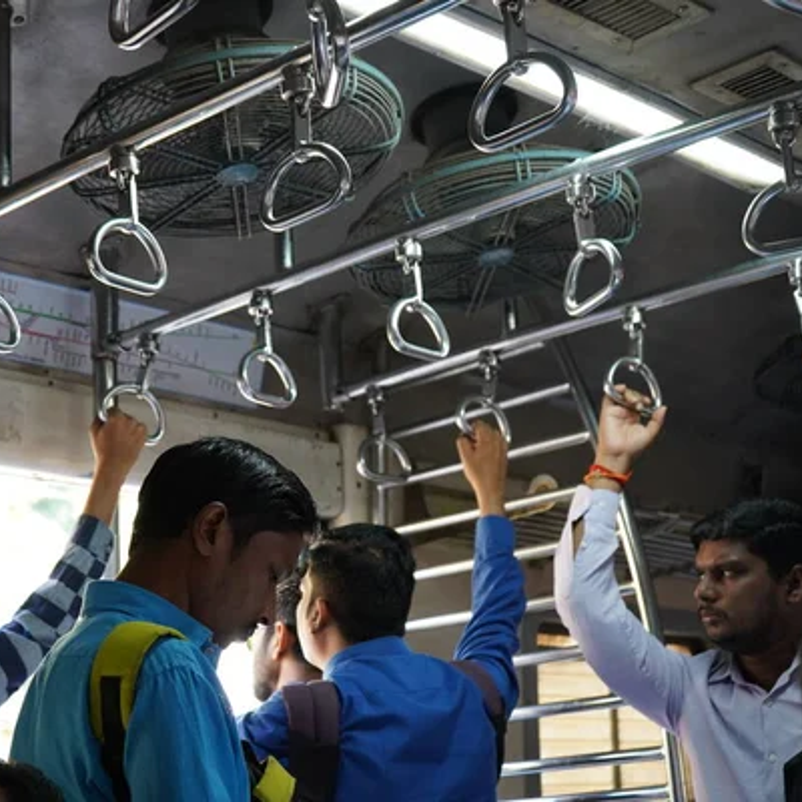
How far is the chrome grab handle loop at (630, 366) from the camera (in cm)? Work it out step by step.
Edges: (628, 307), (652, 414)
Actual size ≈ 26.8 cm
Apparent size = √((652 − 628)² + (414 − 307)²) = 110 px
Focal length ≈ 1580 px
Depth = focal length × actual size ÷ apparent size = 1580 × 26.8 ÷ 110 = 384.9 cm
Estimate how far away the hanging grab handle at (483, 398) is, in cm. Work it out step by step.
Edges: (491, 351), (507, 444)
Actual size ≈ 26.1 cm
Apparent size = √((507 − 491)² + (444 − 351)²) = 94 px
Depth = focal length × actual size ÷ apparent size = 1580 × 26.1 ÷ 94 = 438.7 cm
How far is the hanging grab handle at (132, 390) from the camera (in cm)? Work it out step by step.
Edges: (148, 334), (148, 447)
Actual size ≈ 29.5 cm
Apparent size = 447 − 334 = 113 px
Depth = focal length × actual size ÷ apparent size = 1580 × 29.5 ÷ 113 = 412.5 cm
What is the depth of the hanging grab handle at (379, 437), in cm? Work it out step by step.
Edges: (367, 393), (405, 483)
Actual size ≈ 29.7 cm
Apparent size = √((405 − 367)² + (483 − 393)²) = 98 px
Depth = focal length × actual size ÷ apparent size = 1580 × 29.7 ÷ 98 = 478.8 cm
